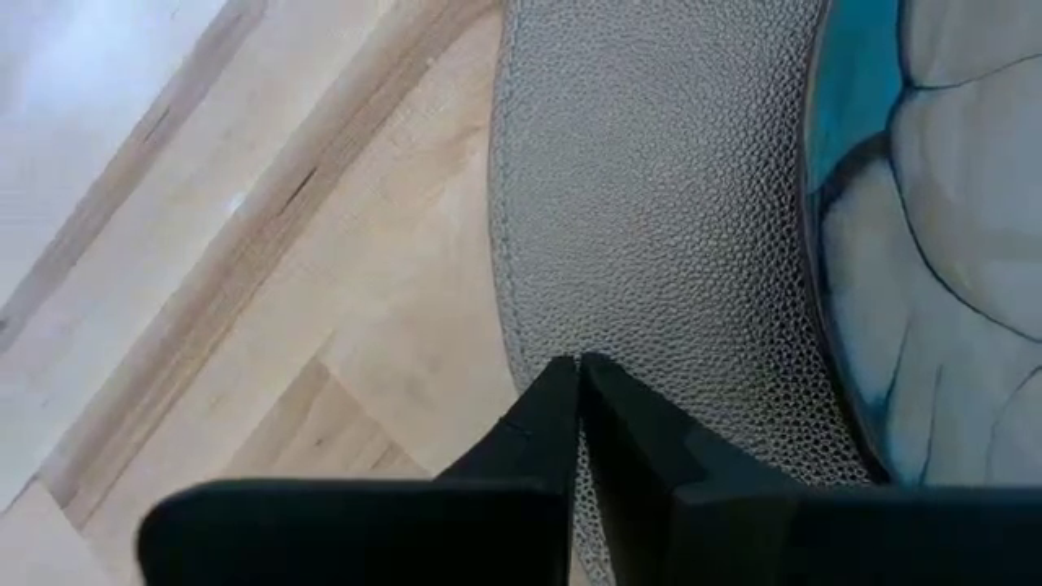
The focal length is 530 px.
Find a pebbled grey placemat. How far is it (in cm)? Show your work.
Pixel: (652, 214)
Opposite edges: (494, 260), (799, 229)
Span in the image = √((799 − 494)² + (260 − 229)²) = 307 px
Real span ≈ 6.2 cm
Depth = focal length × real span / span in the image = 530 × 6.2 / 307 = 10.7 cm
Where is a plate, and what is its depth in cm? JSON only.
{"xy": [936, 244], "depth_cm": 9.7}
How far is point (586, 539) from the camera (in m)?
0.108
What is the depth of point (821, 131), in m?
0.102
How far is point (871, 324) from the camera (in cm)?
9.9
